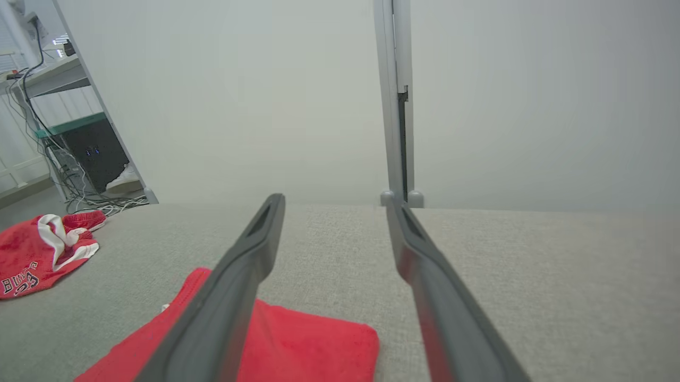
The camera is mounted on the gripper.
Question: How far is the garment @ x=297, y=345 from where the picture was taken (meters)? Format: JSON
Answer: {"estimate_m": 0.180}

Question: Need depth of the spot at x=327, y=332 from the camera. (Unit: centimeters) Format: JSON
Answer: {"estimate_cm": 18.7}

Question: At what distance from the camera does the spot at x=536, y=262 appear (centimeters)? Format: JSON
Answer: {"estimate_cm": 25.3}

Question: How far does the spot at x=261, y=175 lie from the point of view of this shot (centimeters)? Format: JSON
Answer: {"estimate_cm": 80.1}

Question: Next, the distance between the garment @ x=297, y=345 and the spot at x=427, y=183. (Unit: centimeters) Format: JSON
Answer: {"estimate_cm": 54.0}

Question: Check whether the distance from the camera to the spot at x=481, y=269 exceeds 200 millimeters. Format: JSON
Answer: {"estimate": true}

